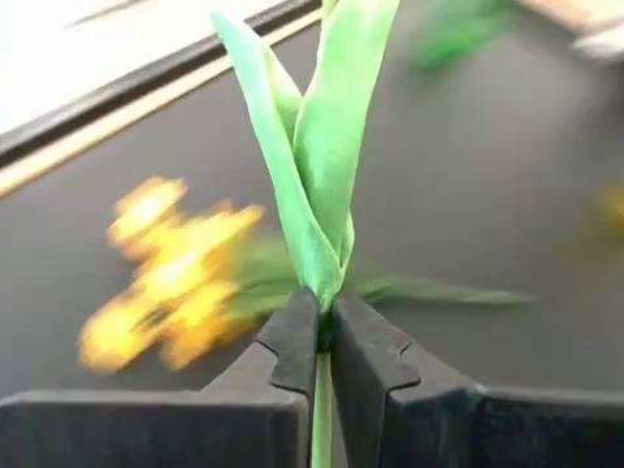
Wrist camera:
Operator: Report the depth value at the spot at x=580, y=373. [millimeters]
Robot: 319 millimeters.
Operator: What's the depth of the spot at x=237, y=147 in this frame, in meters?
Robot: 0.368 meters.
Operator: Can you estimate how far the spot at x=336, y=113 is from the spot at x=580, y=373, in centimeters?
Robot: 31.5 centimeters.
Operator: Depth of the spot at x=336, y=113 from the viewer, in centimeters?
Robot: 10.7 centimeters.
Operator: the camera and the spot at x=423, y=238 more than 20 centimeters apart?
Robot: Yes.
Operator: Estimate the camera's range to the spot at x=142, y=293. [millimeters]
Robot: 256 millimeters.
